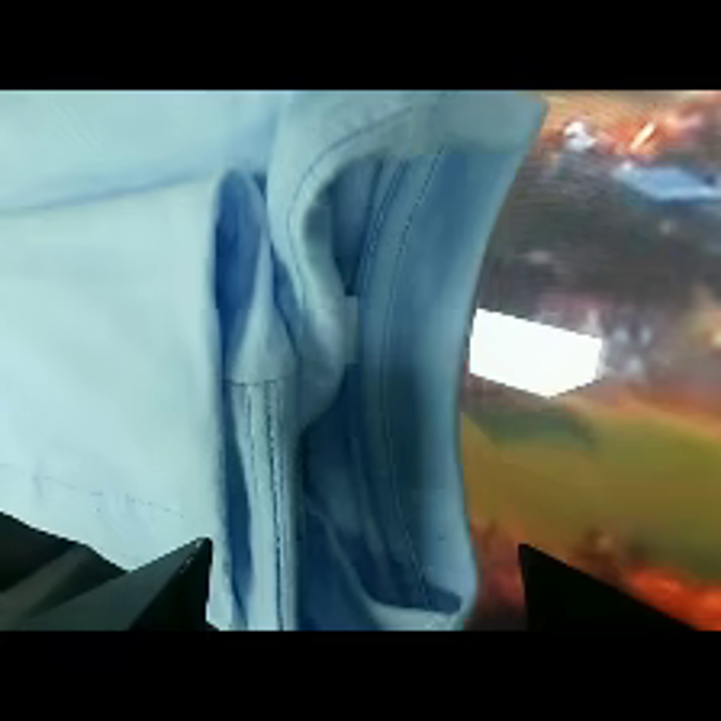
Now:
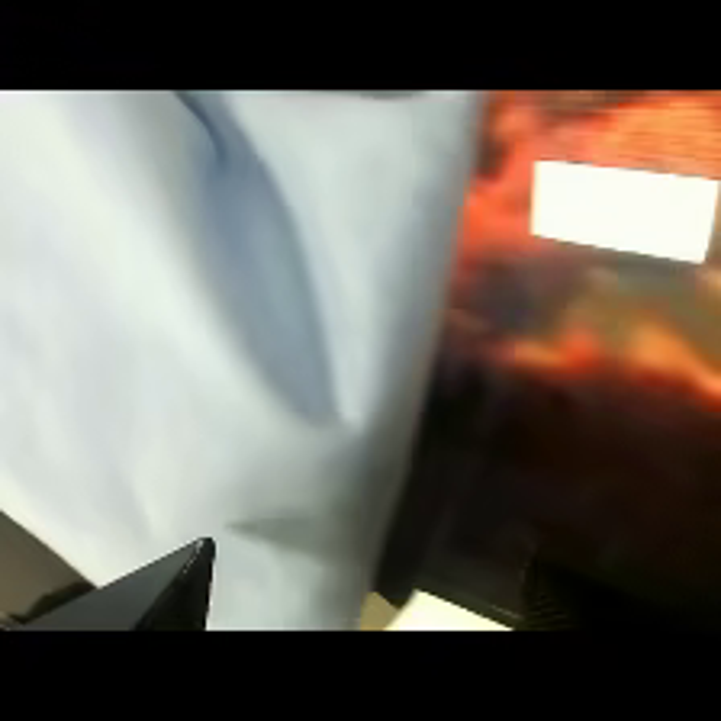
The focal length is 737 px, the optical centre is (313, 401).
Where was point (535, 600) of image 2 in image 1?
on the gripper
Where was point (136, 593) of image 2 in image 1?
on the gripper
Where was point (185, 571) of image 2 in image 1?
on the gripper
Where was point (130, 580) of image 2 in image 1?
on the gripper
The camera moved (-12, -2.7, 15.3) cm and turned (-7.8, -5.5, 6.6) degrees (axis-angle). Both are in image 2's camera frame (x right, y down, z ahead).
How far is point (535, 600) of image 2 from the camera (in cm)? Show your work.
In image 1: it moves with the camera, so can't triangulate
Estimated depth ~ 14.9 cm
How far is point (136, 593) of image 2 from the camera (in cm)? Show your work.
In image 1: it moves with the camera, so can't triangulate
Estimated depth ~ 12.9 cm
